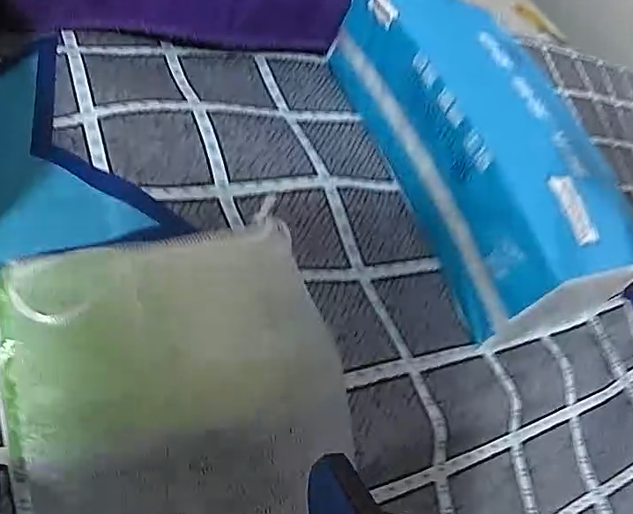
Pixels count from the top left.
* **checked cloth in frame:** True
* **true distance the spot at x=441, y=34 to the spot at x=155, y=0:** 12.0 cm
* **range the spot at x=459, y=291 to the spot at x=133, y=425:** 14.1 cm
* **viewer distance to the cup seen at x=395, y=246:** No cup in this image
